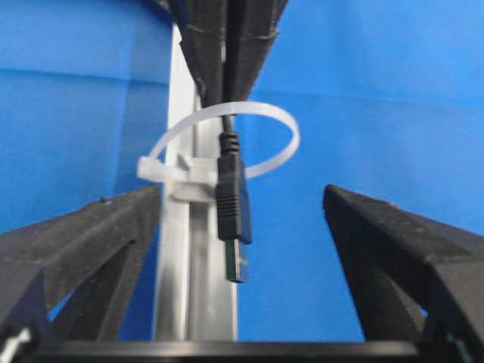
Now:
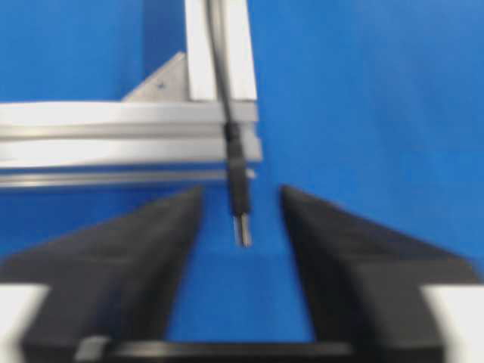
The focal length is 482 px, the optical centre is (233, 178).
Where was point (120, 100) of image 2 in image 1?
out of view
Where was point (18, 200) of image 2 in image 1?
out of view
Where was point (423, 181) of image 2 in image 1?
out of view
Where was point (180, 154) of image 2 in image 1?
out of view
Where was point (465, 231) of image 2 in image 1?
out of view
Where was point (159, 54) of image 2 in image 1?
out of view
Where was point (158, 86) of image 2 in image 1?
out of view
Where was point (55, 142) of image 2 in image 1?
out of view
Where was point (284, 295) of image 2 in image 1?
out of view
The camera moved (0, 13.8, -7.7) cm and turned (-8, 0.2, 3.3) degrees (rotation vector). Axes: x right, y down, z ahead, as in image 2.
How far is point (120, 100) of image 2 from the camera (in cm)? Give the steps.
Same point in image 1: out of view, so can't triangulate
Depth ~ 23.8 cm
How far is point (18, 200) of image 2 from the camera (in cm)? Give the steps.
Same point in image 1: out of view, so can't triangulate
Depth ~ 21.1 cm
